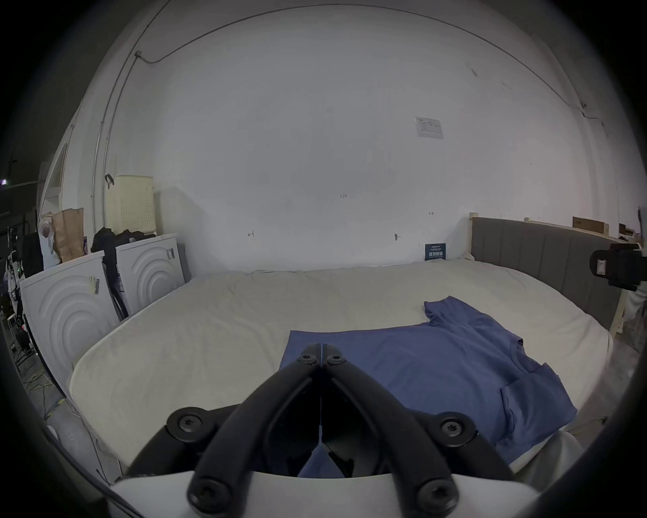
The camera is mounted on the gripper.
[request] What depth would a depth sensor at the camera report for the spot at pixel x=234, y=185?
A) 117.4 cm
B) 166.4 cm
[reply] A
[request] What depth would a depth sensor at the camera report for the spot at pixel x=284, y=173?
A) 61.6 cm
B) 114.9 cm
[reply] B
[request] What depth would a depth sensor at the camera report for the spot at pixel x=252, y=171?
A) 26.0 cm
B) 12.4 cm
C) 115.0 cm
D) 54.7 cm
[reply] C
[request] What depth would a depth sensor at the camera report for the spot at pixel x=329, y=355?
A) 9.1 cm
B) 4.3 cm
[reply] A
